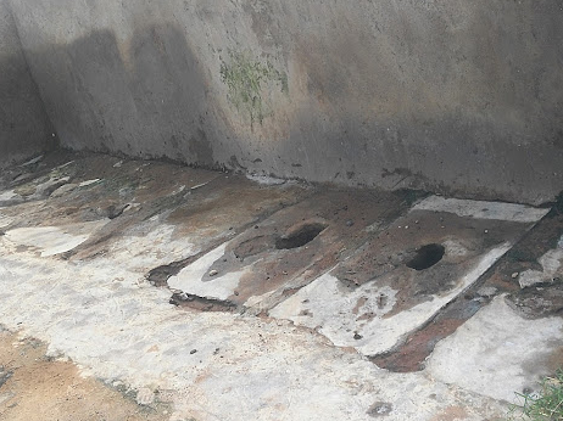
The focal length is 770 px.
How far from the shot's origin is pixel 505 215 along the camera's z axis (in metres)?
3.06

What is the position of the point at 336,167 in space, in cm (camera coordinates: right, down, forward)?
(28, -22, 387)

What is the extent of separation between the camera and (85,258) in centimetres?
396

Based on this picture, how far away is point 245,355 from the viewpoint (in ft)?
8.61

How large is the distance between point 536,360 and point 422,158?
4.59ft

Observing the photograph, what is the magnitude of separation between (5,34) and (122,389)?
4662 millimetres

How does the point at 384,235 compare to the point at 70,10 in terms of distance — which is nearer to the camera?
the point at 384,235

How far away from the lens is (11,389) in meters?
2.84

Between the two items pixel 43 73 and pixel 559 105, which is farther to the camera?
pixel 43 73

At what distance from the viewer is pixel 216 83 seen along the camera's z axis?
4.49 meters

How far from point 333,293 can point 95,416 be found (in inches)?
37.2

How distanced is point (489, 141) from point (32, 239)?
8.87 ft

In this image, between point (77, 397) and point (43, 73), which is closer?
point (77, 397)

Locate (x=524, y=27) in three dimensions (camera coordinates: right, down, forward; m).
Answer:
(0.91, -0.68, 2.86)

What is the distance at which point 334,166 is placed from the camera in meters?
3.89

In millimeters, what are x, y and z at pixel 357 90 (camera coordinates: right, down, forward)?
(358, -565, 3612)

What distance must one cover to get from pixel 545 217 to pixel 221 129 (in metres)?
2.19

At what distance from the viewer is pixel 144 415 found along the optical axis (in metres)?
2.44

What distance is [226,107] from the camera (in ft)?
14.7

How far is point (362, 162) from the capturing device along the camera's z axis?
3722 mm

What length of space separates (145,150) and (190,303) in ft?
8.00

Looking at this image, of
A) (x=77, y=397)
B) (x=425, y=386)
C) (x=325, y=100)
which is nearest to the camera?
(x=425, y=386)

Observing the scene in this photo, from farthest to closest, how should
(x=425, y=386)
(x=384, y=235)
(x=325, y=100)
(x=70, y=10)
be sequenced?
(x=70, y=10)
(x=325, y=100)
(x=384, y=235)
(x=425, y=386)
